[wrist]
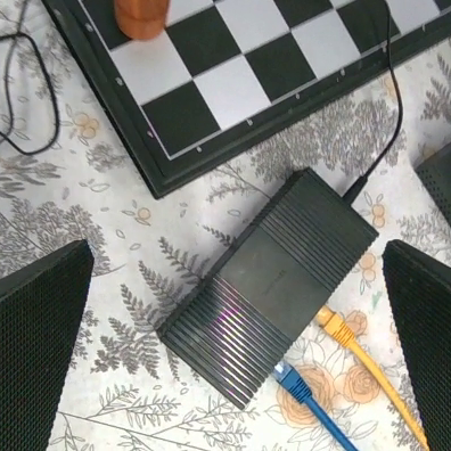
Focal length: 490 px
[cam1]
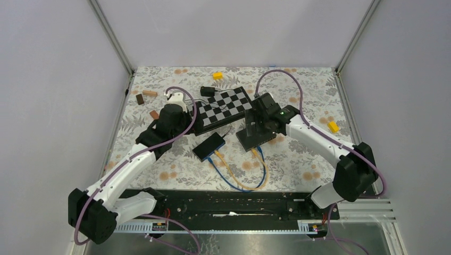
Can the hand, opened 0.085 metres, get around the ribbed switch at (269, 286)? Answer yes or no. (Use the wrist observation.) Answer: Yes.
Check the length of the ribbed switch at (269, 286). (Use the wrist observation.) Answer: 0.139 metres.
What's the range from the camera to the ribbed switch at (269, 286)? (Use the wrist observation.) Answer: 0.297 metres.
